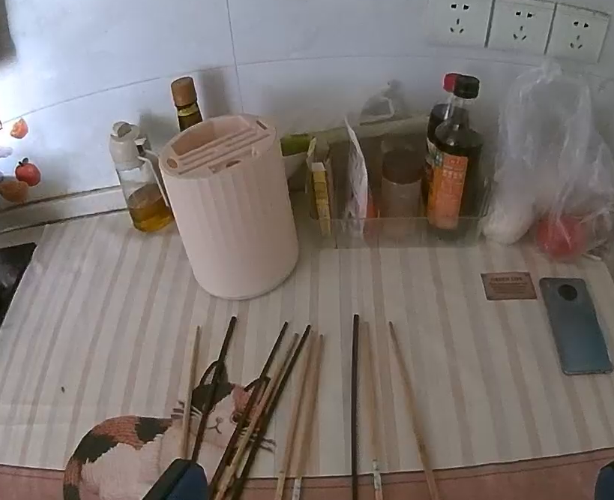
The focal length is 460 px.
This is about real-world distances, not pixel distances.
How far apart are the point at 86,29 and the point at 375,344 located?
60.4 centimetres

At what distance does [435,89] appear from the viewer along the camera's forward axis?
24.36 inches

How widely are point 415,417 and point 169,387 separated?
299 mm

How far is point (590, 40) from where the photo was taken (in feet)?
1.688

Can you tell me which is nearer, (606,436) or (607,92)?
(606,436)

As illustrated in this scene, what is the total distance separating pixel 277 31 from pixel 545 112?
0.361 metres

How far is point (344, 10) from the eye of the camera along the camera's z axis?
55.0 centimetres

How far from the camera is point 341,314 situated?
0.580 meters

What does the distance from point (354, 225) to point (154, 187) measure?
31.7 cm

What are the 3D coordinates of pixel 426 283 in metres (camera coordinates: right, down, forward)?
(0.159, 0.044, 0.600)

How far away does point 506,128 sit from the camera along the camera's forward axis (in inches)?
20.55

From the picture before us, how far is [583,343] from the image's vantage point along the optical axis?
50.6 cm

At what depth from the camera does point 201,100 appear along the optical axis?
2.153 feet

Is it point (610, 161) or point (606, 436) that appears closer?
point (606, 436)

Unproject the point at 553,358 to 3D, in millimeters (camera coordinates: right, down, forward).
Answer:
(304, 130, 501)

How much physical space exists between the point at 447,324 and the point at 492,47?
1.269 ft

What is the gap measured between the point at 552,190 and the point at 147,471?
2.007 ft

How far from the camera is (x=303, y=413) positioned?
1.609ft

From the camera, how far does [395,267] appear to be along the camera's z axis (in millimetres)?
624

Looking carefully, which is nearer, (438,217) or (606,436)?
(606,436)

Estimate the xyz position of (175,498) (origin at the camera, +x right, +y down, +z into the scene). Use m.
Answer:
(-0.035, 0.057, 0.098)
